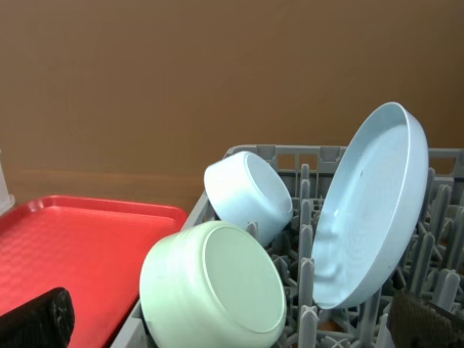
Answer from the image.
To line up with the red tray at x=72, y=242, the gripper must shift left.
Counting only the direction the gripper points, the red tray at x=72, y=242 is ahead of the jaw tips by 0.319m.
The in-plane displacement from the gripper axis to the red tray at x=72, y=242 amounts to 0.228m left and 0.199m down.
